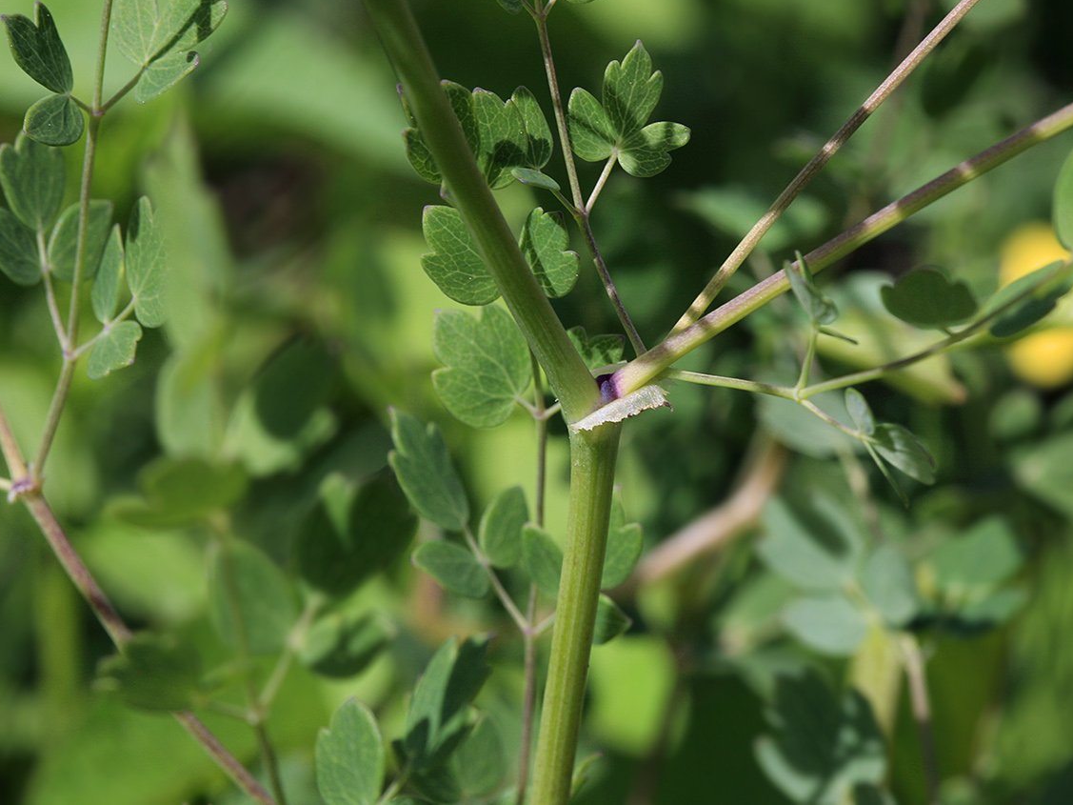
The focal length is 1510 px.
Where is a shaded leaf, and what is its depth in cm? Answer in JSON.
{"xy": [444, 701], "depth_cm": 24.9}
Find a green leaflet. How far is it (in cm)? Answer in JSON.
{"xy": [625, 118], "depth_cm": 23.0}
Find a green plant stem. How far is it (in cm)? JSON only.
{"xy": [81, 237], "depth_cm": 23.5}
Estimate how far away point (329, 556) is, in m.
0.284
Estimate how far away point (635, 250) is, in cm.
34.8
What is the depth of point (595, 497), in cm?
21.7
